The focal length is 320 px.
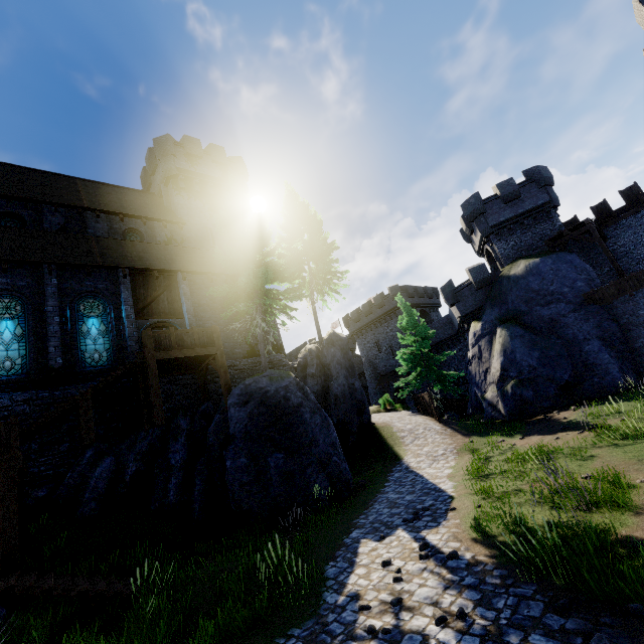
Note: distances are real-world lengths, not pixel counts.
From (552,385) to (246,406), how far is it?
57.7 feet

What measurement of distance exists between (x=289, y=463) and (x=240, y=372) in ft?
22.3

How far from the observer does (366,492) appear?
14.0m

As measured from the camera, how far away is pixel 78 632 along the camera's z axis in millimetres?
6793

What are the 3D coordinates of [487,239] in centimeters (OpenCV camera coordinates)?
(1433, -710, 2788)

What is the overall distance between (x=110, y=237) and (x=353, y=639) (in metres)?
22.2

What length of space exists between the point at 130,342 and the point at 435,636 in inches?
633

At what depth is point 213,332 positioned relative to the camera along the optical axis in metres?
15.5

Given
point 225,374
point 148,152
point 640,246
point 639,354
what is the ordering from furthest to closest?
point 148,152
point 640,246
point 639,354
point 225,374

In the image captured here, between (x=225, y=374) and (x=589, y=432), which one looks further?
(x=225, y=374)

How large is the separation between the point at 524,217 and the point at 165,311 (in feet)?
91.6

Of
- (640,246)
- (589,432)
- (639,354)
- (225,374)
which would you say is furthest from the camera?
(640,246)

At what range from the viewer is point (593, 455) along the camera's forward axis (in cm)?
1004

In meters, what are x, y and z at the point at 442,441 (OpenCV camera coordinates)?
(6.55, 6.50, 17.55)

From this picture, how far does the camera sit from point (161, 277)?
1861 cm

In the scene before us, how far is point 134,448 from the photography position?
42.4 ft

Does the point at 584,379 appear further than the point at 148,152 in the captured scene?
No

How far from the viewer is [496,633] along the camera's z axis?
4.49m

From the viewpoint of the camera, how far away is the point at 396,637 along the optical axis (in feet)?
16.4

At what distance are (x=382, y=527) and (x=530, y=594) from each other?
5.09m

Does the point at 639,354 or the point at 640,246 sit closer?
the point at 639,354

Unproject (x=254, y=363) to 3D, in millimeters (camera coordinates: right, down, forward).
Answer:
(-4113, 2529, 19500)

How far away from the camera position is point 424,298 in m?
47.8
